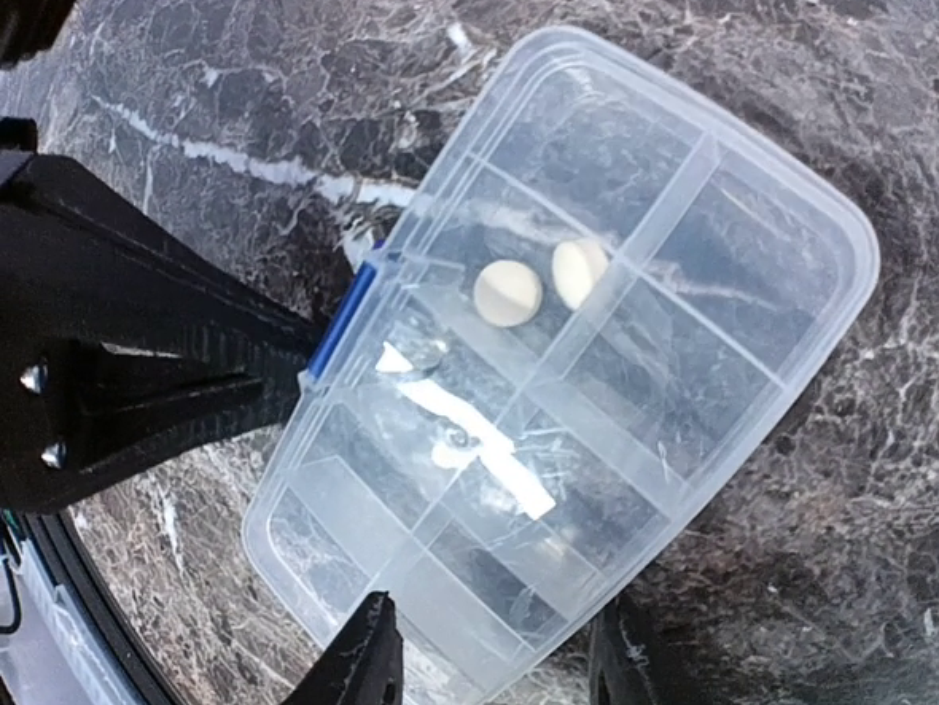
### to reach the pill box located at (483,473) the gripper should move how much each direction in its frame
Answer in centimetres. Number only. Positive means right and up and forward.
(-0.3, 1.6, 2.4)

